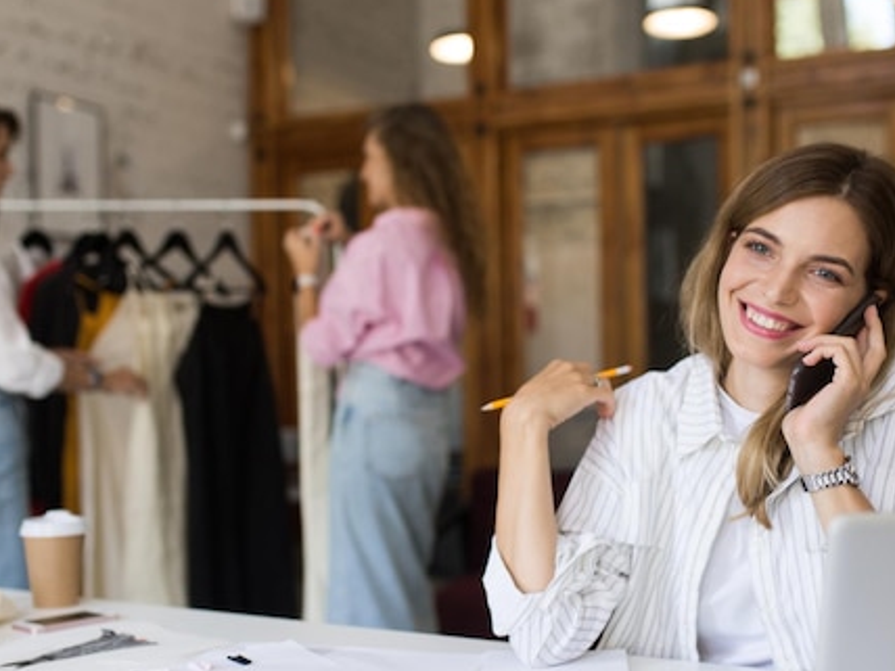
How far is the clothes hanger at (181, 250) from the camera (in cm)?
390.4
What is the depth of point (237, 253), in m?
4.020
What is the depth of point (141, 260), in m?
3.819
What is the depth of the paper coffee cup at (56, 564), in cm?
182.0
